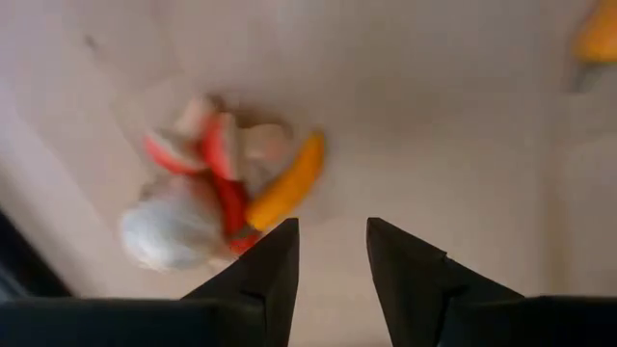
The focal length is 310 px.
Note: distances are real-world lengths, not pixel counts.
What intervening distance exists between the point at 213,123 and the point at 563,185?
6.11 inches

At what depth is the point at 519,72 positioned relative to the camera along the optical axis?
12.0 cm

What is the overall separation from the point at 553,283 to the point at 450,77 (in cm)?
12.0

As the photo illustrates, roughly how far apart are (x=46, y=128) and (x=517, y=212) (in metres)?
0.24

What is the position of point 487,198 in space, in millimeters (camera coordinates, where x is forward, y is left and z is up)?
(144, -82, -10)

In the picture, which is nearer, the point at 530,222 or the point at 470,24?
the point at 470,24

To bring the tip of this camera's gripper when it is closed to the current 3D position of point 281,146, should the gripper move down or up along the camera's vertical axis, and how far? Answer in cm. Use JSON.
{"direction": "up", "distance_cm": 3.3}

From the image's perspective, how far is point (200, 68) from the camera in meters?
0.14

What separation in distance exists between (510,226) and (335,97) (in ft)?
0.34

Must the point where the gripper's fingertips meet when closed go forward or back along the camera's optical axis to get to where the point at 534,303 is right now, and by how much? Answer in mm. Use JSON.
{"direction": "back", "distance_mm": 70}

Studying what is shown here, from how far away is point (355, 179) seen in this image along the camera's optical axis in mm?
151

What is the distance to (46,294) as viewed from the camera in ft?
0.69

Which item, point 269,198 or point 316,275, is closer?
point 269,198

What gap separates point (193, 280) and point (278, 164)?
0.10 m

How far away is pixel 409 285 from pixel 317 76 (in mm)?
92

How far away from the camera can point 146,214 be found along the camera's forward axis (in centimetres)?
13.4

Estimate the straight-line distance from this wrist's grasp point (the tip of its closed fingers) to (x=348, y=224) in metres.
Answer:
0.05

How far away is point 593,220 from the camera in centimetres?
14.0

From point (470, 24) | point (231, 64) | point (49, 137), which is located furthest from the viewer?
point (49, 137)

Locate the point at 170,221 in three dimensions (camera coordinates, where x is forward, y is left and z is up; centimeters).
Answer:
(13.3, 6.0, -1.9)

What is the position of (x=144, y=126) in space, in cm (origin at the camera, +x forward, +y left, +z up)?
(15.8, 8.5, 2.5)

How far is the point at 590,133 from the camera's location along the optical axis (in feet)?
0.41

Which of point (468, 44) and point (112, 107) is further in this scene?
point (112, 107)

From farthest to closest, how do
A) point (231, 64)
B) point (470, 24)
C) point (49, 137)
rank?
point (49, 137), point (231, 64), point (470, 24)

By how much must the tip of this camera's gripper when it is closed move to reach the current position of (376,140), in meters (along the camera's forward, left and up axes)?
(0.031, -0.019, 0.035)

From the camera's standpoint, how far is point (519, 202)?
5.59 inches

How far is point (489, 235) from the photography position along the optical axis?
0.497ft
